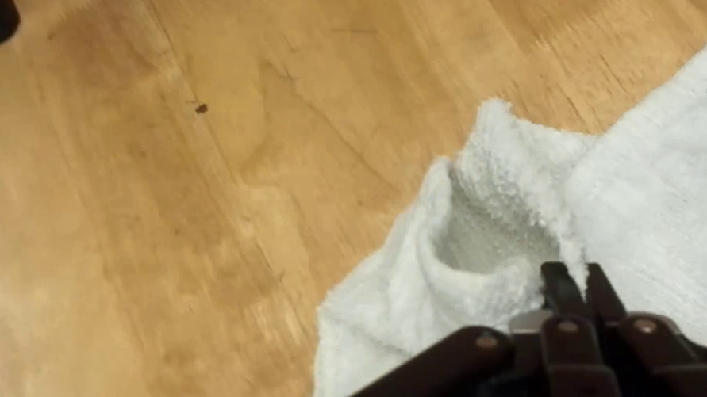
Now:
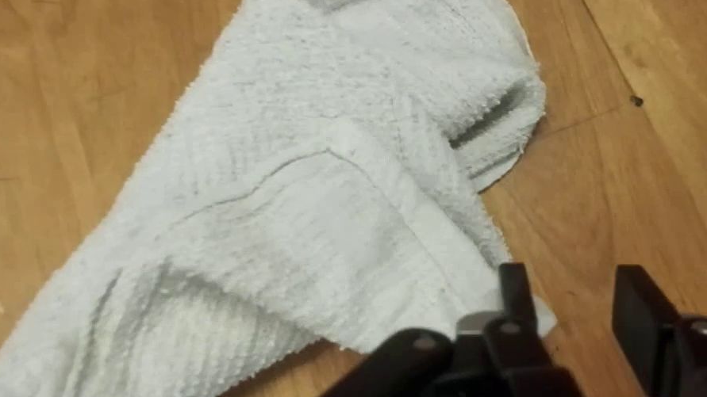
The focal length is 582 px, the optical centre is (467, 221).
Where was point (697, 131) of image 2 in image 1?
out of view
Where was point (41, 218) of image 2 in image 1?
hidden
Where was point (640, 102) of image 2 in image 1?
out of view
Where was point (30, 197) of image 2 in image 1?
hidden
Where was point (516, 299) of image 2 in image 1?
on the gripper
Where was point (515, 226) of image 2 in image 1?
out of view
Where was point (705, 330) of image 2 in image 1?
on the gripper
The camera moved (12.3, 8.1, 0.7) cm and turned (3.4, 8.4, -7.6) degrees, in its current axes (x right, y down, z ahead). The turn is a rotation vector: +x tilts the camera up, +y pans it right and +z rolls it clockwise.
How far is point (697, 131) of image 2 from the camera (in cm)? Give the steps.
In image 1: out of view, so can't triangulate
Estimated depth ~ 26.0 cm
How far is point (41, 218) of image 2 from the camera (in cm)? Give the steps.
In image 1: hidden, so can't triangulate
Estimated depth ~ 23.8 cm
